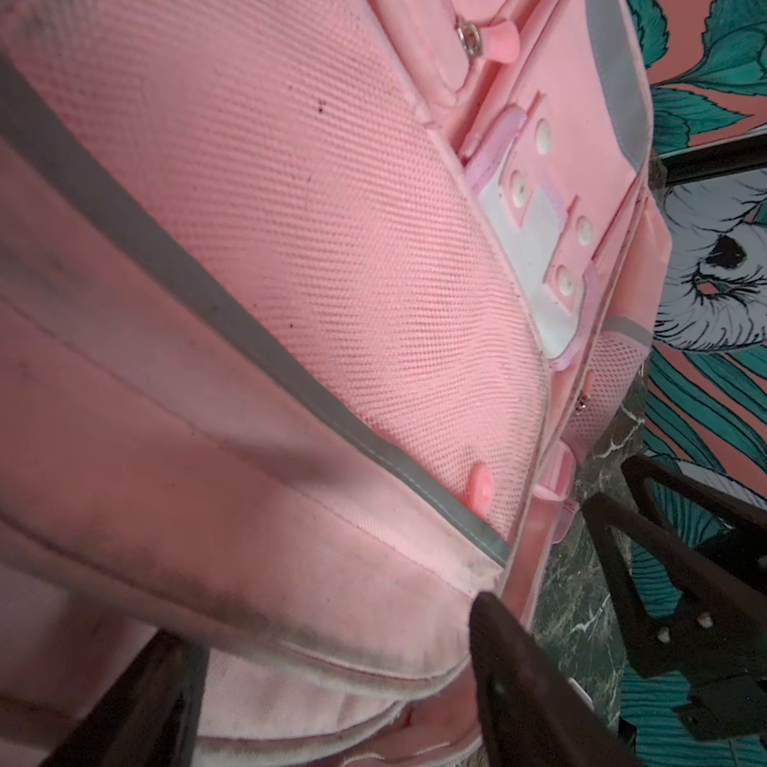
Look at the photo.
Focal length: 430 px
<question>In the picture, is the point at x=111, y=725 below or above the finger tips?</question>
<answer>below</answer>
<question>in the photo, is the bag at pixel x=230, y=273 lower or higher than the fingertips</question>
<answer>higher</answer>
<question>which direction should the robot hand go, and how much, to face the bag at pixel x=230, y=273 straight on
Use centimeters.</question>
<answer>left by 2.2 and up by 6.3</answer>
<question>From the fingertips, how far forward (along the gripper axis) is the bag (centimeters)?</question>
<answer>3.3</answer>
